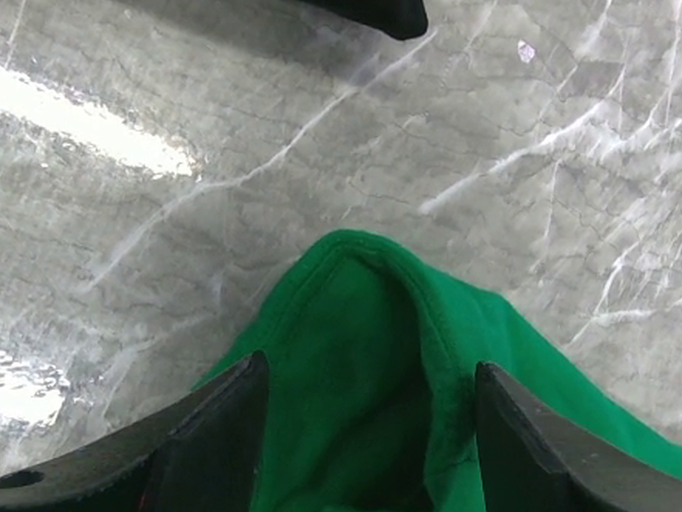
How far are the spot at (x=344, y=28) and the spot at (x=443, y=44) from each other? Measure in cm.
Roughly 3.3 cm
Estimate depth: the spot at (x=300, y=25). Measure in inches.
Roughly 7.3 in
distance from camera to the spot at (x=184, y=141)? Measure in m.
Roughly 0.178 m
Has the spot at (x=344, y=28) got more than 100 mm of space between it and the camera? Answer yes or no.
Yes
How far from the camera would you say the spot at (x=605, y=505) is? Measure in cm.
Roughly 5.8 cm
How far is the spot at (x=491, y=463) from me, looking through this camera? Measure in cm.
Roughly 12.0 cm
